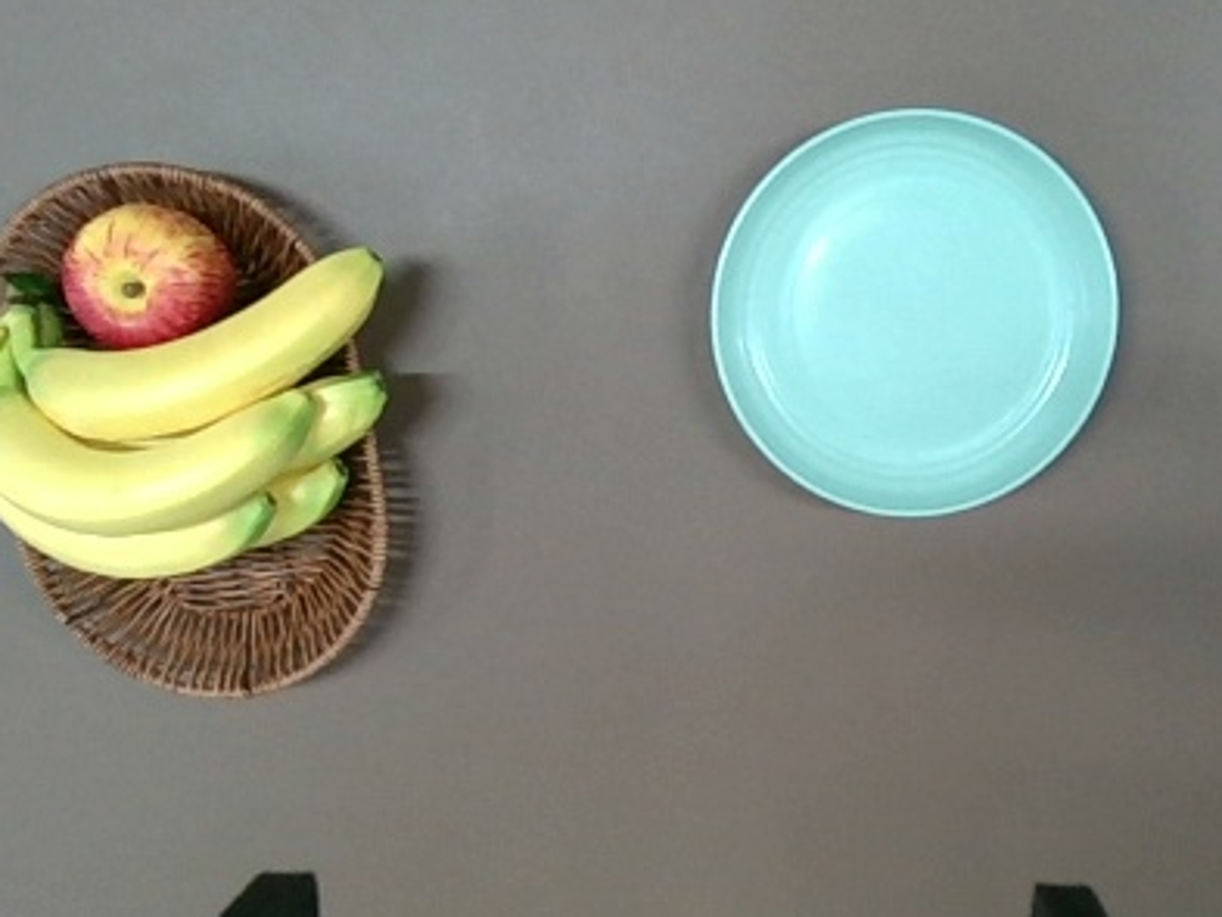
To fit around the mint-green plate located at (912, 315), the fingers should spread 19.8 centimeters.
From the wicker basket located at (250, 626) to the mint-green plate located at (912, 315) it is 39.7 centimeters.
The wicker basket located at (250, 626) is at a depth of 66.2 centimeters.
